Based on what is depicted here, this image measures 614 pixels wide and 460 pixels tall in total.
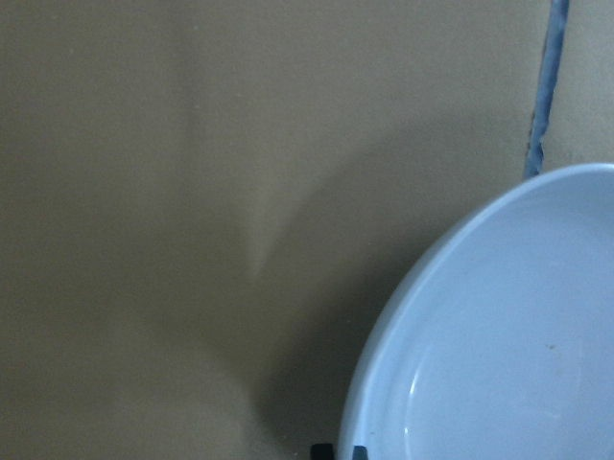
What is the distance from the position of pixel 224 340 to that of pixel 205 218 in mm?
45

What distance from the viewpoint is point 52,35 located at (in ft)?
0.406

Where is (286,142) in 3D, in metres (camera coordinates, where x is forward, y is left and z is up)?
(0.153, 0.007, 0.031)

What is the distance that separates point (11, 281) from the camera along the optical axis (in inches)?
5.16

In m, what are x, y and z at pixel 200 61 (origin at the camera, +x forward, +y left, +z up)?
(0.139, 0.033, 0.053)

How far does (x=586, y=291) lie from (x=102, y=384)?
20.2cm

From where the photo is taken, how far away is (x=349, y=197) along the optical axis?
0.541ft

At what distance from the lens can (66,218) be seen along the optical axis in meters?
0.133

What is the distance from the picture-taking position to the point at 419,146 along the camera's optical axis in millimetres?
171

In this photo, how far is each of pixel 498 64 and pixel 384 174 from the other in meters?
0.066

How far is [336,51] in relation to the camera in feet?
0.503

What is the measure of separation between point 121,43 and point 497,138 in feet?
0.470

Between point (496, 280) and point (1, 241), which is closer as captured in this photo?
point (1, 241)

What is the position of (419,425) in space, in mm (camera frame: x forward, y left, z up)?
(183, -46, -79)

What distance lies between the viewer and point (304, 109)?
6.03 inches

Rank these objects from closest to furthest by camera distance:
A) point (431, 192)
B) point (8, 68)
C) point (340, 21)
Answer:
point (8, 68) < point (340, 21) < point (431, 192)

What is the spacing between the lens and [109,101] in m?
0.132

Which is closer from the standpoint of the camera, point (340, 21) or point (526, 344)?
point (340, 21)

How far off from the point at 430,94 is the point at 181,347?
0.424ft

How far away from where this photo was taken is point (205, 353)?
157mm

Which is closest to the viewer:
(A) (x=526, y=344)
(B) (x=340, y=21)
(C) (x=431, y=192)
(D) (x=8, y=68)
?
(D) (x=8, y=68)

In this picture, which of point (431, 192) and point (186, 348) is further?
point (431, 192)

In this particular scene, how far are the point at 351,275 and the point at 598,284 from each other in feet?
0.389
